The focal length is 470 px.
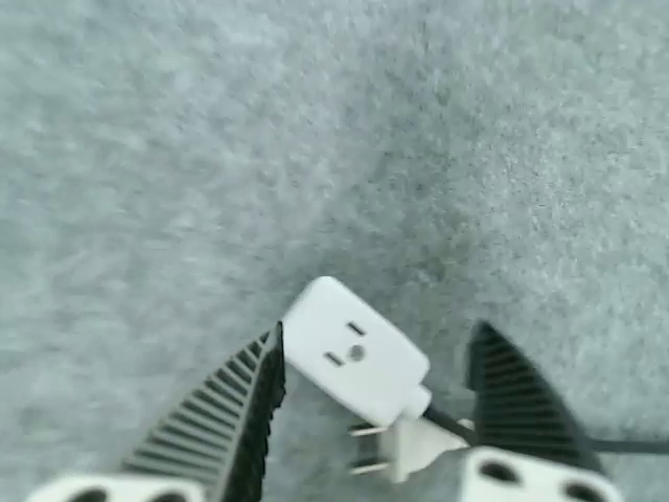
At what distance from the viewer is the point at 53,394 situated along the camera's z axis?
0.147m

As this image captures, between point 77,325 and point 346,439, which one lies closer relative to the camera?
point 77,325

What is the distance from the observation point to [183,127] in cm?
16.3

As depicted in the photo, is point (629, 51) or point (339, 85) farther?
point (629, 51)

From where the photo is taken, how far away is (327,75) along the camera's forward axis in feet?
0.583

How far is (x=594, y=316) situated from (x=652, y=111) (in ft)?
0.331

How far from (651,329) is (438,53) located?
6.03 inches

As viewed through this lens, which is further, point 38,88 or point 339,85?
point 339,85

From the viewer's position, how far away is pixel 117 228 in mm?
155

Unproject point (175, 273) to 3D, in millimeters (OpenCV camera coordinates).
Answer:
(-53, 7, 158)

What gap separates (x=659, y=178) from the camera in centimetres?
21.7

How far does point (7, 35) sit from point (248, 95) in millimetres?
78

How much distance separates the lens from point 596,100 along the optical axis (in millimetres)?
210

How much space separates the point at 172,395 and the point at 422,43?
161 millimetres

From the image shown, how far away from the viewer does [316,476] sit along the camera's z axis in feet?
0.547

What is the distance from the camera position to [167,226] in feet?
0.521

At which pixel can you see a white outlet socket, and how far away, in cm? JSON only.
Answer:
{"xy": [351, 350], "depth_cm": 14.8}

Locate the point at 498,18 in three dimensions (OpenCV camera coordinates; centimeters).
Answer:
(7.0, -9.8, 20.0)

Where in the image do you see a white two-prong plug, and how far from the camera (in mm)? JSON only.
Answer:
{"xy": [401, 450], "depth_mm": 163}
